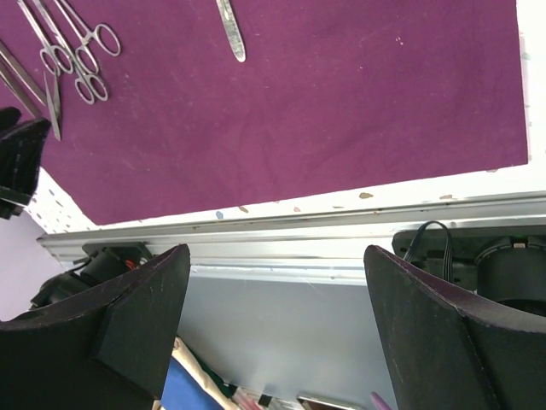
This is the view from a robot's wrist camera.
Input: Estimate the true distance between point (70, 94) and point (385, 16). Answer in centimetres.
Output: Approx. 35.3 cm.
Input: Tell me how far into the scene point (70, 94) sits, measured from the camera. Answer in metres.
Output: Approx. 0.382 m.
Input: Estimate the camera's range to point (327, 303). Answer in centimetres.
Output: Approx. 43.9 cm.
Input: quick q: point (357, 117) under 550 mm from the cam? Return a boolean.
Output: True
